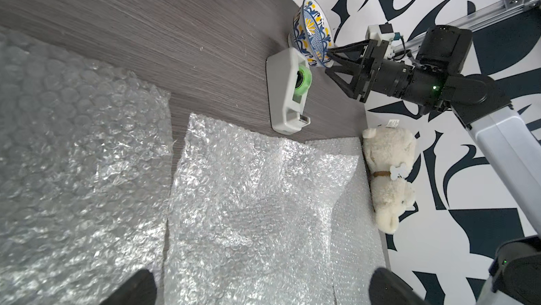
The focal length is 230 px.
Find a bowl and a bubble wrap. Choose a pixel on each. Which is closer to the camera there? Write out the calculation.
Bowl: pixel (310, 39), depth ≈ 40.3 cm
Bubble wrap: pixel (46, 131), depth ≈ 15.0 cm
Depths: 15.0 < 40.3
Answer: bubble wrap
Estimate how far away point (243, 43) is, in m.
0.341
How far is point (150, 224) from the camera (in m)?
0.194
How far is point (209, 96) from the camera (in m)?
0.273
